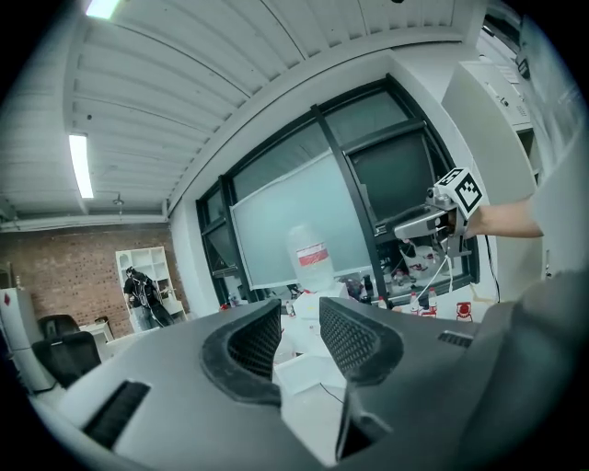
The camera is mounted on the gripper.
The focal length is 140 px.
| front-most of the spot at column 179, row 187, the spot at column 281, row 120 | The spot at column 281, row 120 |
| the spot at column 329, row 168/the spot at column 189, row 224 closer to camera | The spot at column 329, row 168 |
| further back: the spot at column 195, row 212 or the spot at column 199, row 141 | The spot at column 195, row 212 |
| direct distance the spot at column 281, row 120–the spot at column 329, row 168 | 0.9 meters |
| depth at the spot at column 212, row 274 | 2.3 meters |
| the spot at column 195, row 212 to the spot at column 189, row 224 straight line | 0.3 meters |
